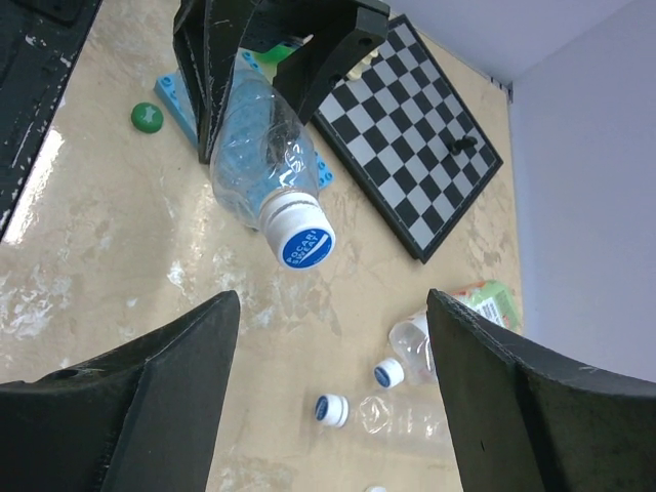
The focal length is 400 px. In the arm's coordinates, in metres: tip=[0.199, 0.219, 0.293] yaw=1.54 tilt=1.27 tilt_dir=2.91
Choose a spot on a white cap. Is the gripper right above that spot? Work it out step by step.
White cap: at (294, 224)
Where the gripper would land: (170, 354)
Error right in the picture ≈ -0.004 m
Error up in the picture ≈ 0.038 m
Picture right, in the arm's axes = (cos(yaw), sin(yaw)) = (cos(1.54), sin(1.54)) = (0.031, 1.000)
Picture up, in the arm's axes = (-sin(yaw), cos(yaw)) = (-1.000, 0.031)
Move = error right × picture right + error up × picture up = -0.004 × (0.031, 1.000) + 0.038 × (-1.000, 0.031) = (-0.038, -0.003) m
Goal = tip + move = (0.199, 0.219) + (-0.038, -0.003) = (0.161, 0.216) m
Distance to move = √((-0.038)² + (-0.003)²) = 0.038 m
Lined up (within 0.02 m)? 0.038 ≥ 0.02, so no
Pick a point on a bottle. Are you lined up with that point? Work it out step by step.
Bottle: at (406, 424)
Where the gripper would land: (170, 354)
Error right in the picture ≈ 0.235 m
Error up in the picture ≈ -0.066 m
Picture right, in the arm's axes = (cos(yaw), sin(yaw)) = (cos(1.54), sin(1.54)) = (0.031, 1.000)
Picture up, in the arm's axes = (-sin(yaw), cos(yaw)) = (-1.000, 0.031)
Move = error right × picture right + error up × picture up = 0.235 × (0.031, 1.000) + (-0.066) × (-1.000, 0.031) = (0.073, 0.233) m
Goal = tip + move = (0.199, 0.219) + (0.073, 0.233) = (0.272, 0.452) m
Distance to move = √(0.073² + 0.233²) = 0.244 m
Lined up (within 0.02 m)? 0.244 ≥ 0.02, so no
